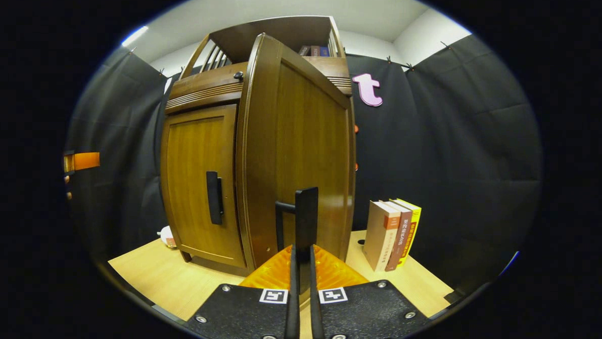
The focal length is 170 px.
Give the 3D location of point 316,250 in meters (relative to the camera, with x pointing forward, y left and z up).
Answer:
(0.126, -0.013, -0.081)

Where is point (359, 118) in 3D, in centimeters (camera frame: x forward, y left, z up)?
(90.9, -36.3, 36.0)

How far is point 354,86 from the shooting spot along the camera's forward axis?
91.8 cm

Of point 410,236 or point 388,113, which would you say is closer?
point 410,236

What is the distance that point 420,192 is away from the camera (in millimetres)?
884

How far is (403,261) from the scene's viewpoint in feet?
1.02

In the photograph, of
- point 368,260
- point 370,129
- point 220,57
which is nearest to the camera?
point 368,260

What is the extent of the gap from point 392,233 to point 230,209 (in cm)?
35.9

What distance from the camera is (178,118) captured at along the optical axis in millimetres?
273

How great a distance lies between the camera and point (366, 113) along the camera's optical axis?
2.987 ft

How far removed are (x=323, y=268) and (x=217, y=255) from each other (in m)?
0.31

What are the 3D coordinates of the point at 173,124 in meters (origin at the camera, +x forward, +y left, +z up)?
(0.277, 0.296, 0.119)

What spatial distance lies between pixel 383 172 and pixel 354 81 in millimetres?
722

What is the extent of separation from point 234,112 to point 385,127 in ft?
3.11

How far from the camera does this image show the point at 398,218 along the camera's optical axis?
0.31m

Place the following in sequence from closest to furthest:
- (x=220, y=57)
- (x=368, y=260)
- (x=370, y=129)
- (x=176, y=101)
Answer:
(x=176, y=101) → (x=368, y=260) → (x=220, y=57) → (x=370, y=129)

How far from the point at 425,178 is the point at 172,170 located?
50.33 inches

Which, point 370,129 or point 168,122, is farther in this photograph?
point 370,129

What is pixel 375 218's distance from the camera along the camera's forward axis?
39.4 cm

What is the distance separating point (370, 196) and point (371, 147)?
329 mm

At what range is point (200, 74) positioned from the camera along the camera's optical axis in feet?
0.82

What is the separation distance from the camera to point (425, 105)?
83.1 centimetres

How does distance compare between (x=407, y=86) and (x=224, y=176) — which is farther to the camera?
(x=407, y=86)
